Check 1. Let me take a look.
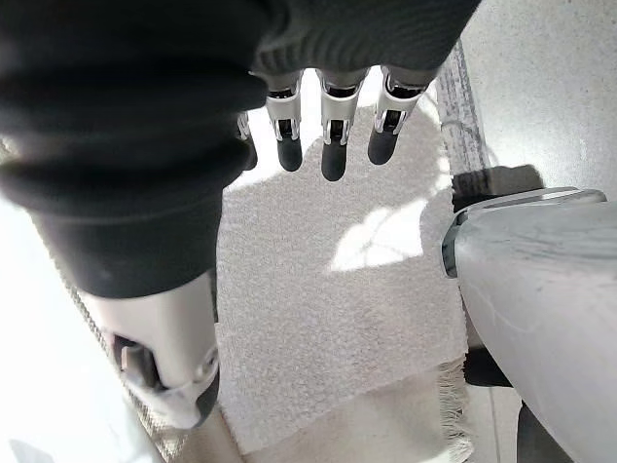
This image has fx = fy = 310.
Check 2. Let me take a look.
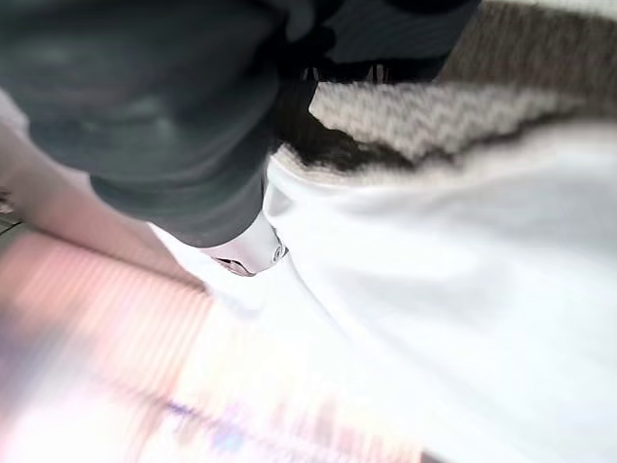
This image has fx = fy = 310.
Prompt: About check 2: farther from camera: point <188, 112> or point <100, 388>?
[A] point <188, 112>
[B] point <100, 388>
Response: B

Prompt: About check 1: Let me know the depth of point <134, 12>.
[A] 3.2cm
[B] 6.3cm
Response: B

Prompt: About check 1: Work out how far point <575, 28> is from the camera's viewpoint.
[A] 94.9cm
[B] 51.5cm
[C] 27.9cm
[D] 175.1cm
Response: B

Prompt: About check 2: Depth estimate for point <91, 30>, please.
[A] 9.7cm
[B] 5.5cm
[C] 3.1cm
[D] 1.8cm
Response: B

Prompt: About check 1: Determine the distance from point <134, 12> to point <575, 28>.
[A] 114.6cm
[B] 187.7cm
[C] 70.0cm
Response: C

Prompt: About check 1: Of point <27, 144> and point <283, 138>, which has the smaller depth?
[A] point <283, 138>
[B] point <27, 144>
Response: B

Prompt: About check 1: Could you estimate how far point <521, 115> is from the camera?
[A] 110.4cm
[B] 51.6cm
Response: B

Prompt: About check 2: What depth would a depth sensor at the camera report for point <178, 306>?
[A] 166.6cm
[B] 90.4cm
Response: A

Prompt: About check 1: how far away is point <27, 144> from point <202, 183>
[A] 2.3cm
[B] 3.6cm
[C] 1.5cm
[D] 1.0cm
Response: B

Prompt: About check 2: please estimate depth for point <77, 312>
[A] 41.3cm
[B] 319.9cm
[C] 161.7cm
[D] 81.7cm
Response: C

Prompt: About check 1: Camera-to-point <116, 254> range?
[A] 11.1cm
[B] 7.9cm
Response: B

